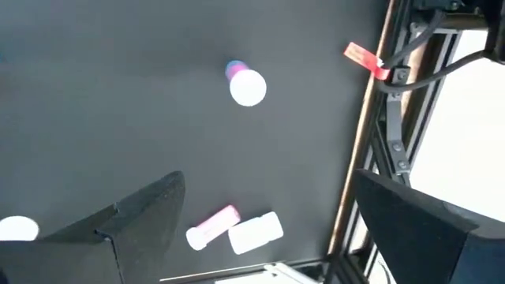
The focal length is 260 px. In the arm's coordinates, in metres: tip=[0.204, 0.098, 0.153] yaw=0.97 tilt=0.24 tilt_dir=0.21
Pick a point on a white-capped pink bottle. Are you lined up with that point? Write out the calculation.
White-capped pink bottle: pixel (246, 85)
Where the gripper would land: (243, 101)
Error right in the image ≈ 0.003 m
Error up in the image ≈ 0.011 m
Image right, in the arm's axes = (cos(yaw), sin(yaw)) = (cos(0.97), sin(0.97)) = (0.565, 0.825)
Image up, in the arm's axes = (-sin(yaw), cos(yaw)) = (-0.825, 0.565)
Move = error right · image right + error up · image up = 0.003 · (0.565, 0.825) + 0.011 · (-0.825, 0.565) = (-0.007, 0.009) m
Goal = tip + move = (0.204, 0.098) + (-0.007, 0.009) = (0.197, 0.107) m
Length of the move = √((-0.007)² + 0.009²) = 0.011 m
Lined up (within 0.02 m)? 0.011 < 0.02, so yes
